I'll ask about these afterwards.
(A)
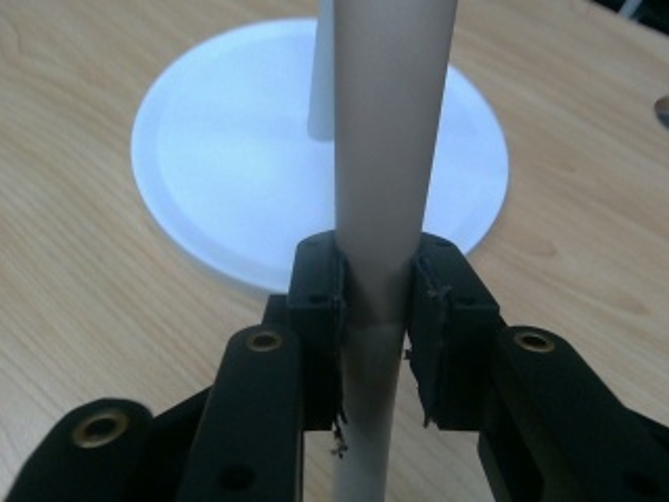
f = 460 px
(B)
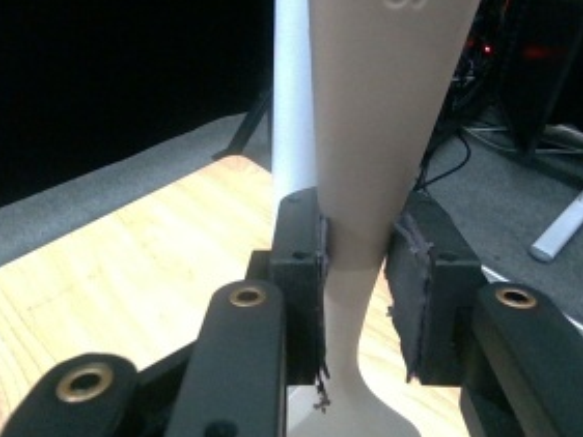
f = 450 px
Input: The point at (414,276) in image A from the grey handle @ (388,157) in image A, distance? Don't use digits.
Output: three centimetres
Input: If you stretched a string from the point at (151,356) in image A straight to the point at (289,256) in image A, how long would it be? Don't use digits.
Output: seven centimetres
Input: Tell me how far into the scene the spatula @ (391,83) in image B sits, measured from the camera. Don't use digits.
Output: seven centimetres
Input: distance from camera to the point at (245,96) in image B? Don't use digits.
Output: one hundred eighty centimetres
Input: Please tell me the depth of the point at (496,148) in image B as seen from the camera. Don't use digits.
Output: one hundred eighty centimetres
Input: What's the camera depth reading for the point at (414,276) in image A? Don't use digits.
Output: nine centimetres
